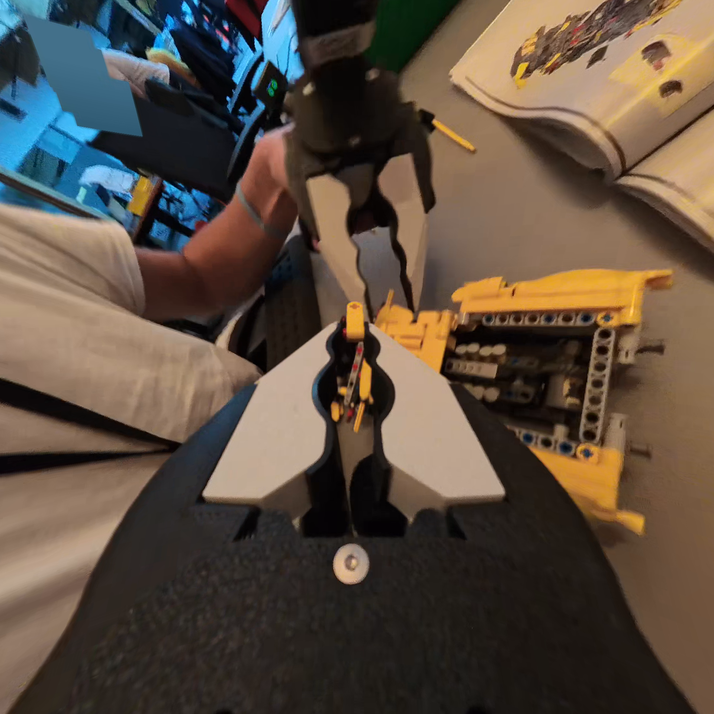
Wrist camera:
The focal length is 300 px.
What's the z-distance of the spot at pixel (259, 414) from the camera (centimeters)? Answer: 8.4 centimeters
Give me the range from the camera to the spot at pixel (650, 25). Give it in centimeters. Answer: 17.5 centimeters
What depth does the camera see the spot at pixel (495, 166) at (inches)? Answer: 10.4 inches
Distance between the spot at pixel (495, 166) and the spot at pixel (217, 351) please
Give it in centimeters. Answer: 36.1 centimeters
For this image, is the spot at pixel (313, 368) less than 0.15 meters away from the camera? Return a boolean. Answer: true
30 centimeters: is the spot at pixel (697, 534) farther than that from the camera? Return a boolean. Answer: false
